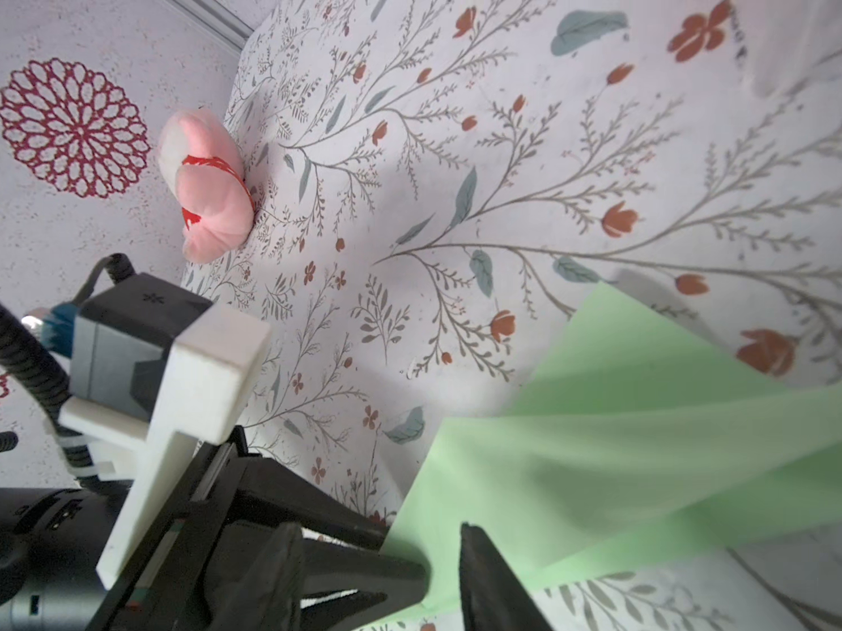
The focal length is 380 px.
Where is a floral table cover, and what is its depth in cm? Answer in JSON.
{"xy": [492, 154], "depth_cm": 18.0}
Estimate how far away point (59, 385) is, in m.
0.112
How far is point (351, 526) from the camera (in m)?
0.153
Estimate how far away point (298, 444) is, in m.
0.253
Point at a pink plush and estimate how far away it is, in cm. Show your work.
Position in the image: (216, 171)
Opposite edges: (172, 192), (243, 172)
Size in pixels = sqrt((243 - 172)^2 + (192 - 172)^2) = 74 px
Physical size ≈ 7.0 cm
Depth = focal length * physical size / size in pixels = 380 * 7.0 / 74 = 35.9 cm
